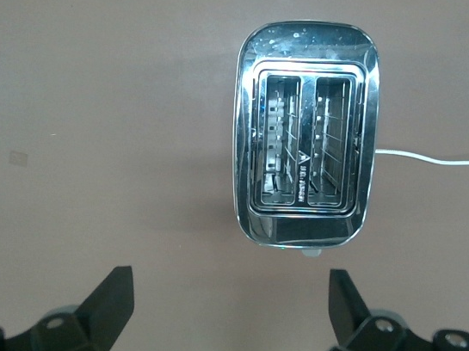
- What is the lateral distance, with direction, from the gripper tips to the toaster @ column 305, row 132 in cm?
- Right by 6.6 cm
- vertical distance from gripper axis to the toaster @ column 305, row 132 (tool frame) in cm?
- Up by 6.1 cm
- How far forward is the toaster @ column 305, row 132, measured from the fingertips along where the gripper points in cm?
- Around 20.2 cm
